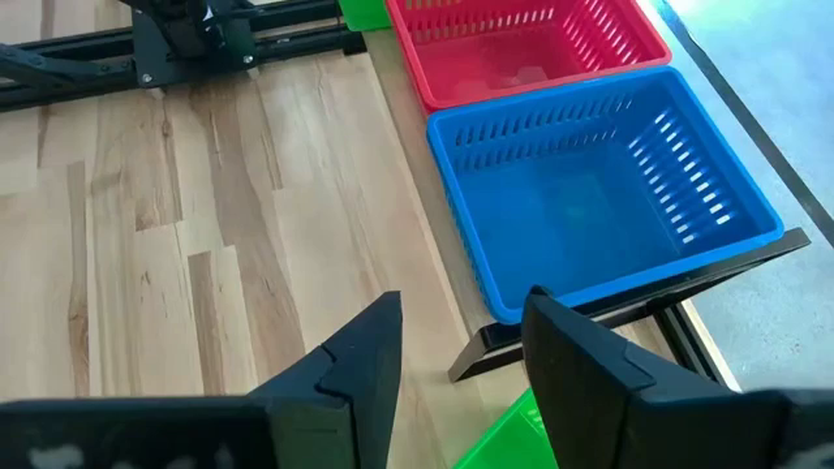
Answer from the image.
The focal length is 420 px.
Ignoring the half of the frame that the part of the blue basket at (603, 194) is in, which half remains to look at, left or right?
Left
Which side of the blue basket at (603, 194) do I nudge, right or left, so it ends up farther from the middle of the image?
Left
